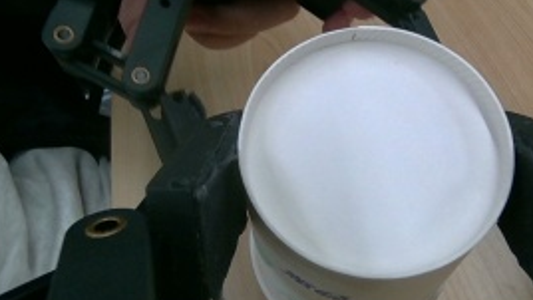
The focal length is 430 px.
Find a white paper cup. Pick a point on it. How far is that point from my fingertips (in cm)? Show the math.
Where the fingertips would meet: pixel (365, 152), depth ≈ 11.2 cm
White paper cup: pixel (376, 144), depth ≈ 8.8 cm
Ahead = object depth − fingertip depth = 8.8 − 11.2 = -2.4 cm
Right of the fingertips ≈ 0.0 cm
Down from the fingertips ≈ -0.3 cm
Distance = √(ahead² + right² + down²) = √((-2.4)² + 0.0² + (-0.3)²) = 2.4 cm
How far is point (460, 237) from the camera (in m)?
0.08
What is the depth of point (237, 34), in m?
0.19
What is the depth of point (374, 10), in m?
0.16
